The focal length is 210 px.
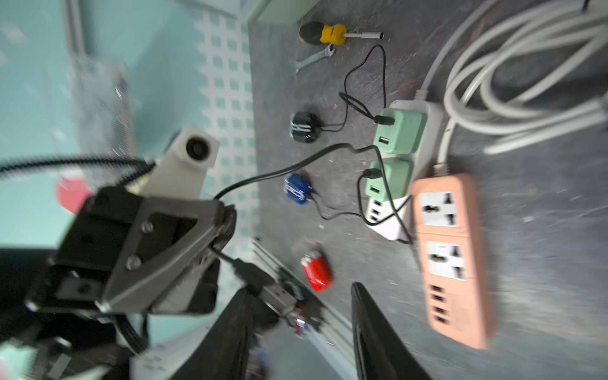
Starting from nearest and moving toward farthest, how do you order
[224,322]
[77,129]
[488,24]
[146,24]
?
[224,322], [488,24], [77,129], [146,24]

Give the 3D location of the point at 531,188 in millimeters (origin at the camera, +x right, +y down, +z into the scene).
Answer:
(207, 4, 189)

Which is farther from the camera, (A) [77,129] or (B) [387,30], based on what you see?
(A) [77,129]

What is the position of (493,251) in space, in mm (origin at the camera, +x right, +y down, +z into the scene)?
(197, 64, 215)

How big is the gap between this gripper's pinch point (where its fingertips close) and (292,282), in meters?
0.512

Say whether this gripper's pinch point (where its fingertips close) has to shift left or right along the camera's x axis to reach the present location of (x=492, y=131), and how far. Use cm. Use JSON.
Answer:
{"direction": "right", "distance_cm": 16.3}

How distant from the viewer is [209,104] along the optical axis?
0.699 metres

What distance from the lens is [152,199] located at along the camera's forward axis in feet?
0.487

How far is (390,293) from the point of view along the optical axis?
321mm

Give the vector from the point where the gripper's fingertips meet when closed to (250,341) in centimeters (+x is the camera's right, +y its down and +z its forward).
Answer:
(-2.3, 1.6, 0.1)

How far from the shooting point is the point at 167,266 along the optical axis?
0.381ft

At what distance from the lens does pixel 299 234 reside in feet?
1.740

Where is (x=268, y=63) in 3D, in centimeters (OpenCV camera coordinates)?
(-8.6, -31.2, 58.8)

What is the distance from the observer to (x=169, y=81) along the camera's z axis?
24.98 inches

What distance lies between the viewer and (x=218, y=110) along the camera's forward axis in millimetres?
715

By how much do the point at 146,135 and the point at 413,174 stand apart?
69.3cm

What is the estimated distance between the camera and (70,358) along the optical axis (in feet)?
0.629

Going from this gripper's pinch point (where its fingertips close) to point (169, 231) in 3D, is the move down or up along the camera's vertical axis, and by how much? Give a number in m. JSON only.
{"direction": "up", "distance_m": 0.022}

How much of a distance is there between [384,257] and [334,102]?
0.257m

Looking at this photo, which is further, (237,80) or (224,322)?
(237,80)

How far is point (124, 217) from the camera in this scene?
144mm

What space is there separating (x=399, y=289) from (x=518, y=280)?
136mm

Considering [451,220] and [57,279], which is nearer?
[57,279]

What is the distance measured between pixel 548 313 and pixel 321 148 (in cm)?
34.1

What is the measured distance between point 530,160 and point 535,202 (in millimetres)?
35

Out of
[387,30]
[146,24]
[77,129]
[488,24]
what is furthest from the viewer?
[146,24]

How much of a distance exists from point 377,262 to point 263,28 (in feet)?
2.045
